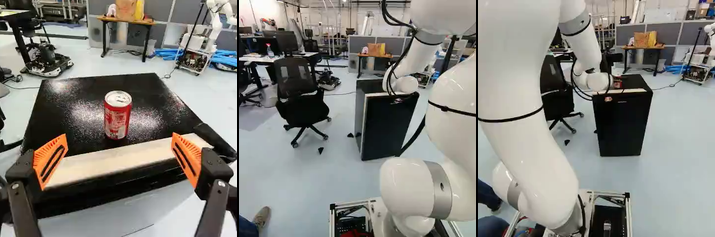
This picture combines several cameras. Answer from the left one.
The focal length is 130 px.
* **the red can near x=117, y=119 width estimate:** 5.2 cm
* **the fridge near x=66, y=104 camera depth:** 40.0 cm
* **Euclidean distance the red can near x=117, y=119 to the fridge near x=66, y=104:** 20.4 cm
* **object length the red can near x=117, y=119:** 11.0 cm
